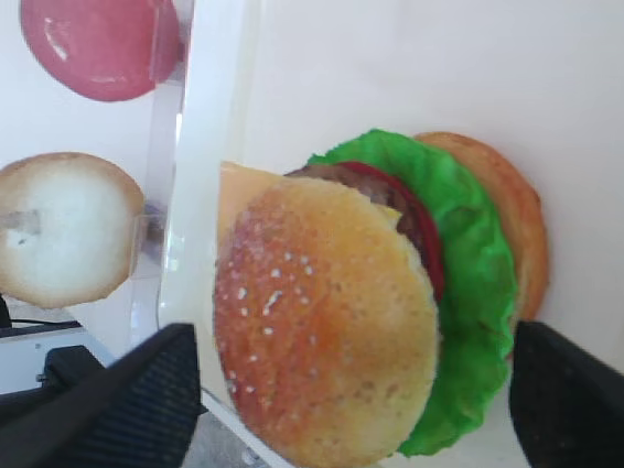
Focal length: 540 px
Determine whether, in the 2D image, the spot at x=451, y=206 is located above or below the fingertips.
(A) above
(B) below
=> A
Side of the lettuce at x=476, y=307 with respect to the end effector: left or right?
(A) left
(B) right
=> B
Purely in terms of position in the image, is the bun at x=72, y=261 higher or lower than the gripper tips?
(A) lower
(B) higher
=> B
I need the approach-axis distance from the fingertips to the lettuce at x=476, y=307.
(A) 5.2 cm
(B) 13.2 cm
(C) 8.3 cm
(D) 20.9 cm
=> A
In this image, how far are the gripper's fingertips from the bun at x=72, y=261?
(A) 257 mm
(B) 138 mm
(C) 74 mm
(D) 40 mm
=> A
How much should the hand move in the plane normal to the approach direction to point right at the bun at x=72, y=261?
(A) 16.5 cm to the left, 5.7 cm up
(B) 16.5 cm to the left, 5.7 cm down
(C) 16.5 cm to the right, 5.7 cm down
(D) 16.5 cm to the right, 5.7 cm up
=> B
